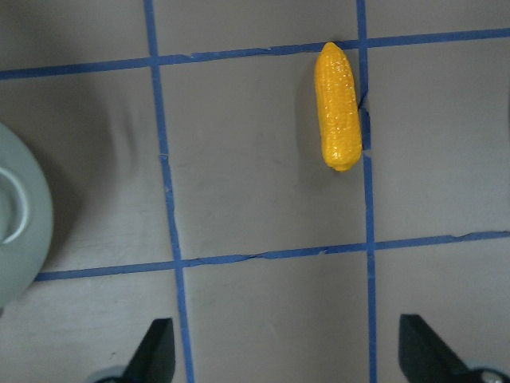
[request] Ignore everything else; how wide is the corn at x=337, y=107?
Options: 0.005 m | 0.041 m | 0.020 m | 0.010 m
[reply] 0.041 m
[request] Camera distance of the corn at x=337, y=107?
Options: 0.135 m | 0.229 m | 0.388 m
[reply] 0.388 m
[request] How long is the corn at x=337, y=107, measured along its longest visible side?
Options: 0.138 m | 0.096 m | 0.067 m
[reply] 0.138 m
